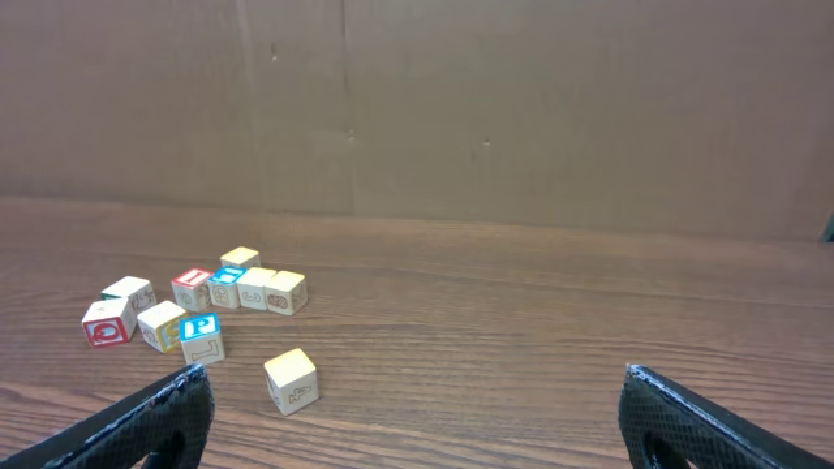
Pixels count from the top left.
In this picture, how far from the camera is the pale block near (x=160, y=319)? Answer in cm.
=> 36.3 centimeters
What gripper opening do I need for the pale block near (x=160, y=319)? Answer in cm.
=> 4.1 centimeters
